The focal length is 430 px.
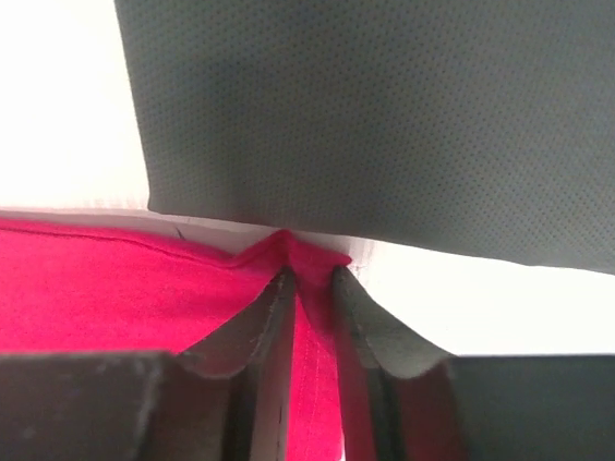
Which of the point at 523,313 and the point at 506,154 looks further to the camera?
the point at 523,313

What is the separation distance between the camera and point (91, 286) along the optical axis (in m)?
0.147

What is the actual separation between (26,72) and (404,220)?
0.358 ft

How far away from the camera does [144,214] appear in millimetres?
140

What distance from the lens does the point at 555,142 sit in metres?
0.091

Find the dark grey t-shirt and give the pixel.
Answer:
(404, 98)

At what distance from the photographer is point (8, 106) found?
0.396 ft

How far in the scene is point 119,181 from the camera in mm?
134

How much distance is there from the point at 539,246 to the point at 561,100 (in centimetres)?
3.8

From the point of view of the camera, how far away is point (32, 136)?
126mm

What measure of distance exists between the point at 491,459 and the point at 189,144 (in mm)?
89

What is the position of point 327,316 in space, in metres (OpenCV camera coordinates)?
(0.007, 0.031, 0.153)

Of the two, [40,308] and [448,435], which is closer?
[448,435]

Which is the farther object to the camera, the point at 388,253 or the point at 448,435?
the point at 388,253

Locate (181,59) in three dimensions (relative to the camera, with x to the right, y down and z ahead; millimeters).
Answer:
(-25, -34, 85)

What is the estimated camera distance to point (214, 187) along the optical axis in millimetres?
109

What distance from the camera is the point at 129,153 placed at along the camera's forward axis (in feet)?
0.423

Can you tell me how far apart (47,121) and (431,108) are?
0.352 ft
